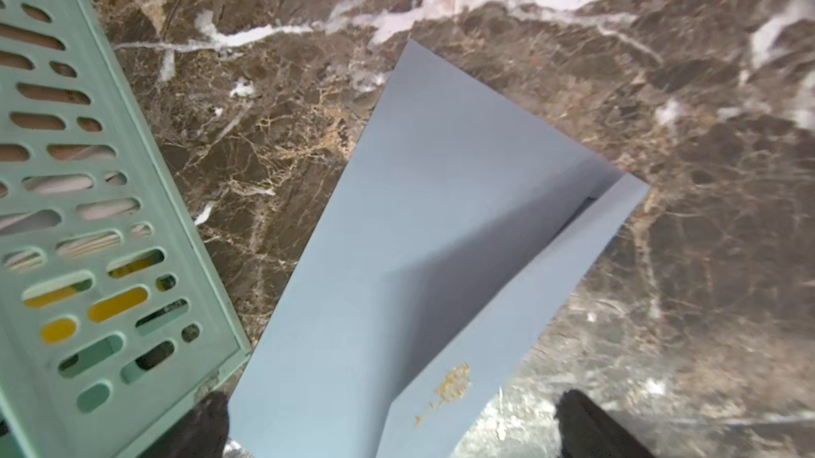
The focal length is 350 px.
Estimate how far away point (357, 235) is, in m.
0.163
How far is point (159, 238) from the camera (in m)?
0.161
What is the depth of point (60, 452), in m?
0.105
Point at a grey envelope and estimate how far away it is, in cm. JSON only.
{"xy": [473, 216], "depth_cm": 15.1}
